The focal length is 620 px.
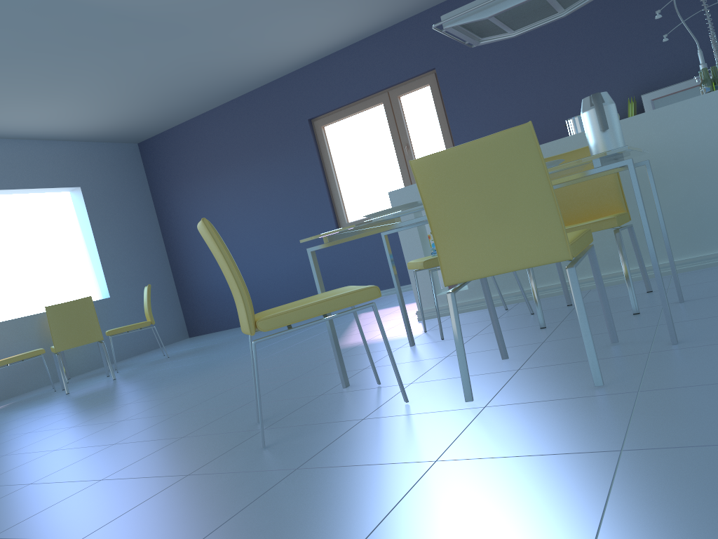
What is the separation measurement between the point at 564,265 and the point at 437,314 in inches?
34.5

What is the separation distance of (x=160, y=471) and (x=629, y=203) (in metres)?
2.50

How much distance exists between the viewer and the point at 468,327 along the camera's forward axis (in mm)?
3055

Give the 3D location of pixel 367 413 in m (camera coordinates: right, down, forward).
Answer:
(0.03, 0.45, 1.92)

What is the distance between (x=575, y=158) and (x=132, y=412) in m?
2.45

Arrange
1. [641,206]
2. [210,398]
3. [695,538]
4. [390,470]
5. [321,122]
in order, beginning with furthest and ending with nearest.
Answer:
[321,122], [210,398], [641,206], [390,470], [695,538]

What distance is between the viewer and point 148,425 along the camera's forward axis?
8.71ft

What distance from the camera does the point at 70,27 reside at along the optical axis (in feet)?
14.1

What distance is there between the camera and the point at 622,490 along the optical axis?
1.02m

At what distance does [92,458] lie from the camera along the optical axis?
230 cm

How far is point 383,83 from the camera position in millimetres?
6026

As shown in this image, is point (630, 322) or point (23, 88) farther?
point (23, 88)

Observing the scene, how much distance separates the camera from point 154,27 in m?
4.63

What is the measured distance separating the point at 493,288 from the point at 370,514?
97.4 inches

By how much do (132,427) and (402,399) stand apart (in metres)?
1.37

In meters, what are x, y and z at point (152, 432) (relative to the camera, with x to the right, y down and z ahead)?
(-0.83, 0.65, 2.49)

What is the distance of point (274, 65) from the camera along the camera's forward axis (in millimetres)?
6167

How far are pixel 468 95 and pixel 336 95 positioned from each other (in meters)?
1.40

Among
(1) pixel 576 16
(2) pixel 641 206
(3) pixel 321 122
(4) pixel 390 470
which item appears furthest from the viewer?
(3) pixel 321 122

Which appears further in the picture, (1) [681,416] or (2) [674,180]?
(2) [674,180]

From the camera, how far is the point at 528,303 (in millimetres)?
2936

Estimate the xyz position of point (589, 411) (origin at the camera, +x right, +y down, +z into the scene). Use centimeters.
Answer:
(53, 33, 143)

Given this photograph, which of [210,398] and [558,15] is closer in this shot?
[210,398]
